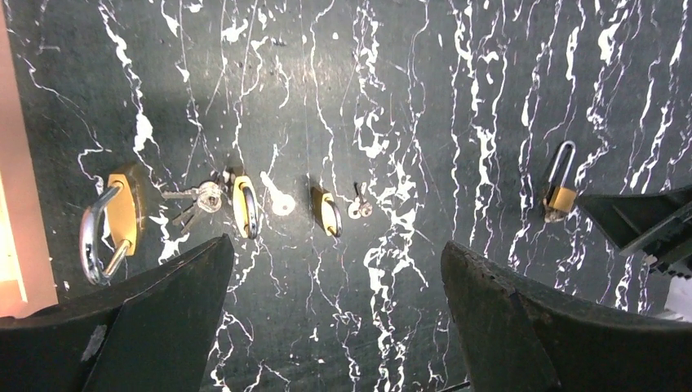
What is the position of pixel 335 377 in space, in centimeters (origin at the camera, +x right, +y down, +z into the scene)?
(-0.4, 19.5, 38.4)

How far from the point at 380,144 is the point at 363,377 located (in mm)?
262

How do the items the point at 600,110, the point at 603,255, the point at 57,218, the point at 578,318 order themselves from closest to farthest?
the point at 578,318, the point at 57,218, the point at 600,110, the point at 603,255

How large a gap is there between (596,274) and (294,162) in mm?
466

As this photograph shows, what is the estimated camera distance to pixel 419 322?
404 millimetres

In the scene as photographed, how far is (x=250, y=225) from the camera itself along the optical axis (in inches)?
10.42

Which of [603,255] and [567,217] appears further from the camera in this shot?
[603,255]

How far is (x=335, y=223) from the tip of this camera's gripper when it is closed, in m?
0.140

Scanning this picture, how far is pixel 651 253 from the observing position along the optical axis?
1.070 ft

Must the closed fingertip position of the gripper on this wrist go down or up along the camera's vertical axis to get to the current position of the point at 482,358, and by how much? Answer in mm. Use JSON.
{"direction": "down", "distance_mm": 30}

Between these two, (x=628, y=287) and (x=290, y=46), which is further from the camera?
(x=628, y=287)

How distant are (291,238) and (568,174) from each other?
0.344 meters

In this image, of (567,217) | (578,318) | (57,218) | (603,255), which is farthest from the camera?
(603,255)

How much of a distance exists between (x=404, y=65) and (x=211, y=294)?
0.269 meters

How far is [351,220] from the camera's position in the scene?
0.341m

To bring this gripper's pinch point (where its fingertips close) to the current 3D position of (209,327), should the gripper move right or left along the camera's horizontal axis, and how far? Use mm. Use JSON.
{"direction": "left", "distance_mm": 43}

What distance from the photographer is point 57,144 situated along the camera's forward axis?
0.246 m

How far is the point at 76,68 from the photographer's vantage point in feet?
0.783

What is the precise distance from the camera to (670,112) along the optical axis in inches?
18.08

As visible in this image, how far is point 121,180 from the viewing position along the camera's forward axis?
0.226m

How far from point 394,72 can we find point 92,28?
0.761 feet

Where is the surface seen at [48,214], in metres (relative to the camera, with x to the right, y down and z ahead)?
(-0.213, 0.011, 0.255)

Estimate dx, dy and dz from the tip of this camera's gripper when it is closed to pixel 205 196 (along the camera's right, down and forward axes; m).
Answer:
(-0.107, -0.020, 0.136)

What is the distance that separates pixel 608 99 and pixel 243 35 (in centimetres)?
42.1

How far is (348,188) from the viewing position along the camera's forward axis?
331 mm

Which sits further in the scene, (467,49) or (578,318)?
(467,49)

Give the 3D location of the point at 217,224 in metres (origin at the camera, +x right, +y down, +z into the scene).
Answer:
(-0.104, 0.022, 0.299)
